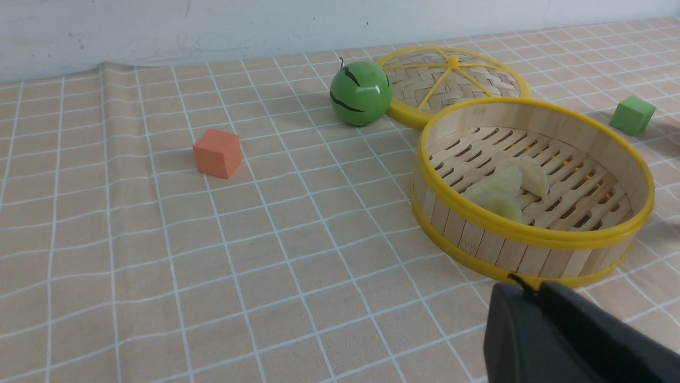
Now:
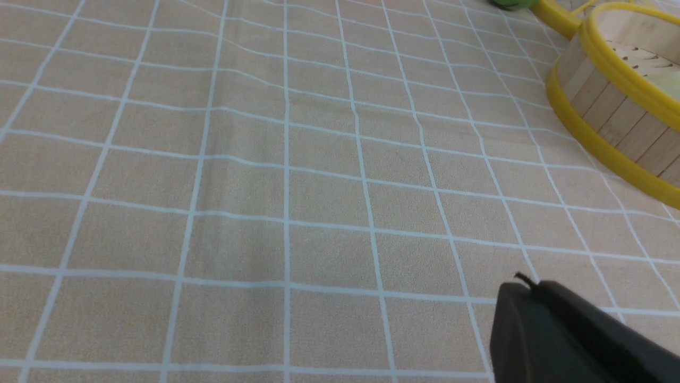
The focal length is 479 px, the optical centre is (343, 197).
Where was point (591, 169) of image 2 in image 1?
[462, 282]
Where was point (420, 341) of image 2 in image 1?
out of view
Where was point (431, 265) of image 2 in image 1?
out of view
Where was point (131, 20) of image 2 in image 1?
[30, 322]
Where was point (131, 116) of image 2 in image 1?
out of view
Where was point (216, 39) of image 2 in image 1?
[110, 303]
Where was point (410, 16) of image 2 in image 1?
[279, 179]
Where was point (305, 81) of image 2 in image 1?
[198, 311]
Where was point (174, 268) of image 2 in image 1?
out of view
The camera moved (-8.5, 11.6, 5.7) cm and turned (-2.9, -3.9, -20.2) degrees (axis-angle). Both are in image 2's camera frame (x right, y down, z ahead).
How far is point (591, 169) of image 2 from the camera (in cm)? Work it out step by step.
Match in image 1: (462, 282)
Lens distortion: small
Corrected for the turn = (462, 282) rotated by (2.9, 3.9, 20.2) degrees = (462, 301)
Disparity in y = 301 - 169 = 132 px
Pixels from centre = 301 - 197 = 104 px
Depth = (focal length × move down - pixels from centre × move ahead) / disparity = (479 × 11.6 - 104 × 5.7) / 132 = (5556.4 - 592.8) / 132 = 4963.6 / 132 = 37.6 cm
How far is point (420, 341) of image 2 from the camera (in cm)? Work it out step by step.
Match in image 1: out of view, so can't triangulate
Depth ≈ 23.0 cm
